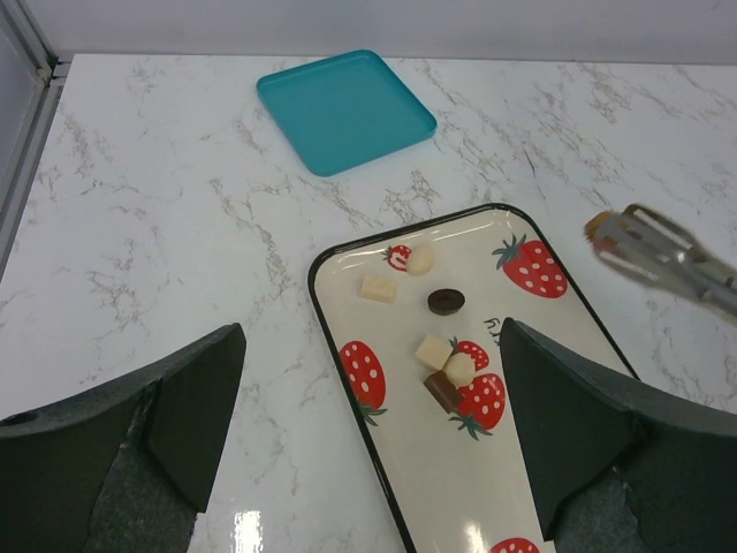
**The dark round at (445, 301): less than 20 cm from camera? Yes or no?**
No.

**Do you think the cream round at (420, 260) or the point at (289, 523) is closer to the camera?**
point at (289, 523)

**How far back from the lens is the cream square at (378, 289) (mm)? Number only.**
448

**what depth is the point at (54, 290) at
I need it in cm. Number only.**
43.1

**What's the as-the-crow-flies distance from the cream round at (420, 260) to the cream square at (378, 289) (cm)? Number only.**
5.9

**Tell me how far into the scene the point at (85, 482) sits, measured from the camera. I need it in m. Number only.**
0.068

